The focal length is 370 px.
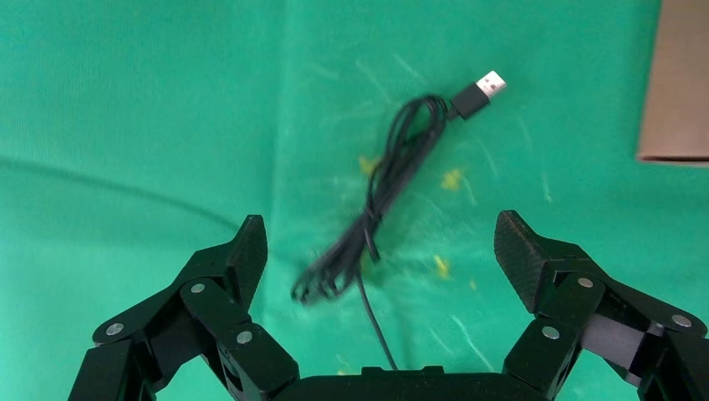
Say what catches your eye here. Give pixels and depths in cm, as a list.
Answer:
- box [678,84]: 24.4 cm

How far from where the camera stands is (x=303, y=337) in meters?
0.235

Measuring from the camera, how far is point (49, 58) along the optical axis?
0.612 feet

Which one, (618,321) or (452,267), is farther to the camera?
(452,267)

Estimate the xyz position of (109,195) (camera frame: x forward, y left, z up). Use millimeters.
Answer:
(200, 137, 5)

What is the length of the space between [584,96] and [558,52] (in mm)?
36

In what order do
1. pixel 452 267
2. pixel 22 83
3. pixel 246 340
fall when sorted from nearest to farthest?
pixel 246 340 < pixel 22 83 < pixel 452 267

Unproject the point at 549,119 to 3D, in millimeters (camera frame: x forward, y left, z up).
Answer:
(248, -132, 59)

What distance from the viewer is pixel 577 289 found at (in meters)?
0.097

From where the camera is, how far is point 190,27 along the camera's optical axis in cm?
19.7

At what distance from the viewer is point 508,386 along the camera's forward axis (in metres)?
0.067

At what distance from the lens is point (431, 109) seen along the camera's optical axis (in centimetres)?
22.8

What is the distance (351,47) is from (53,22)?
6.09 inches

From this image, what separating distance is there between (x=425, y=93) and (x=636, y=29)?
16.2 cm

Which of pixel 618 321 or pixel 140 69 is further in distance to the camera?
pixel 140 69

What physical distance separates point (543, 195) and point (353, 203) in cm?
13.6

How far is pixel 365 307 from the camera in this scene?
0.773 ft

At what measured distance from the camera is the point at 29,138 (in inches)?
7.46
